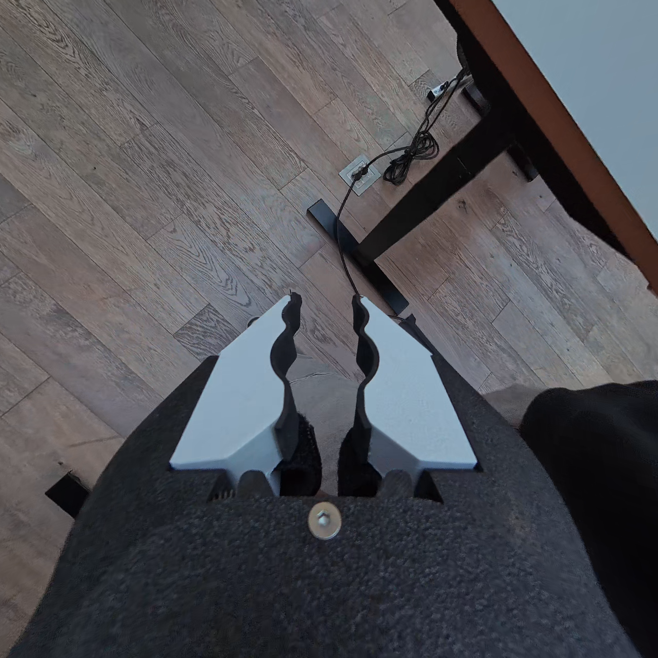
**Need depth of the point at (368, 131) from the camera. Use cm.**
121.1

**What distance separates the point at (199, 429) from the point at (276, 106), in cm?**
141.2

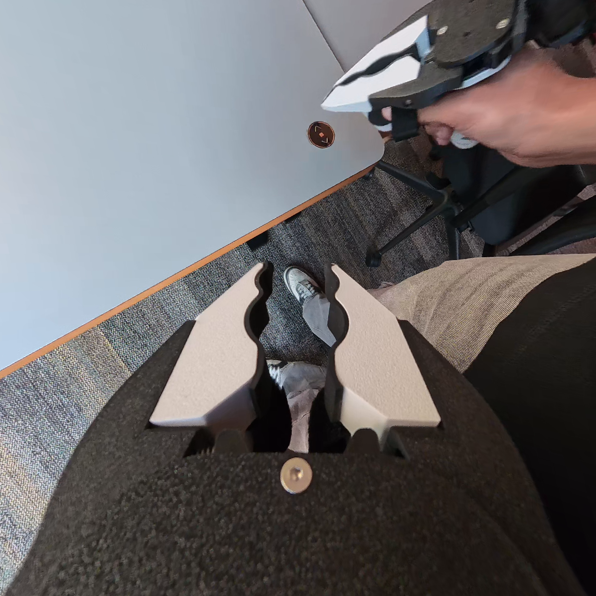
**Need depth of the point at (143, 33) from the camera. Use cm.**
29.0

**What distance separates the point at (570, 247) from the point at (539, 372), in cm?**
185.2

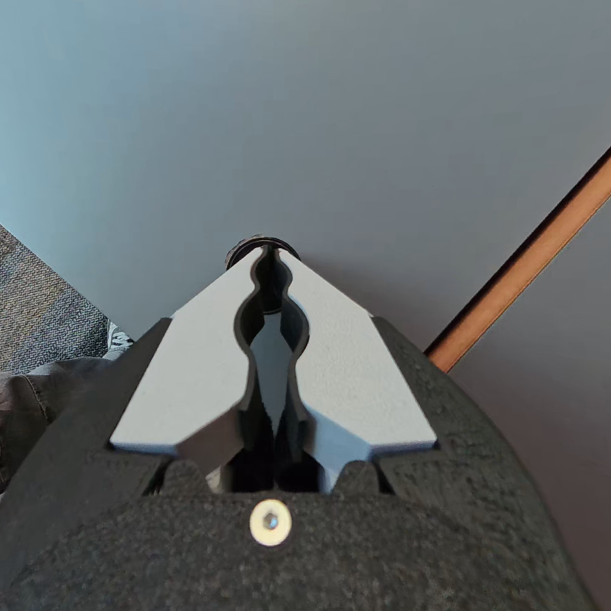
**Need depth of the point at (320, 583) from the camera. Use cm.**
4.6

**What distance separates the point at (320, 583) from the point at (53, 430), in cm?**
5.5

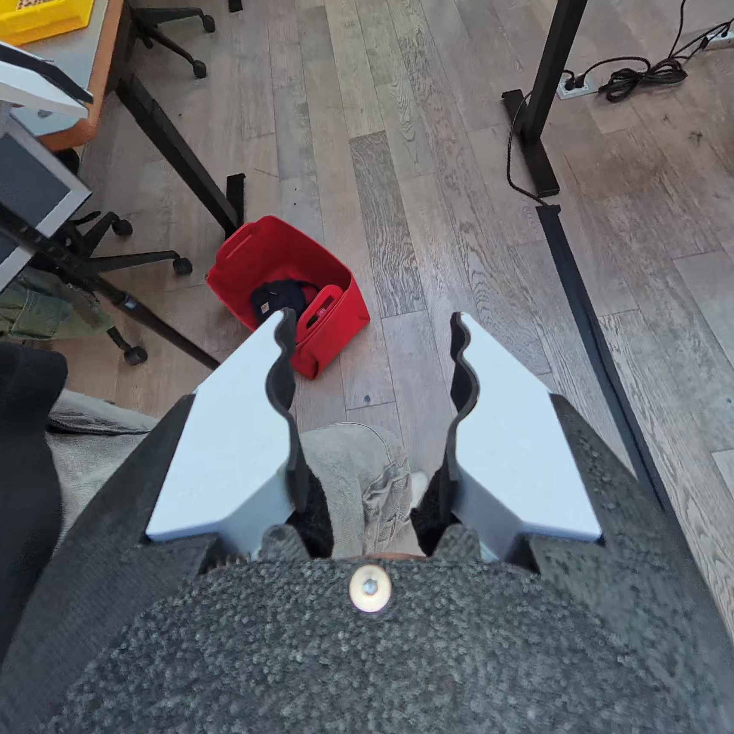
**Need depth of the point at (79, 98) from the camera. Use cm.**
23.3

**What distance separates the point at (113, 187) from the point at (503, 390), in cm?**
214.9

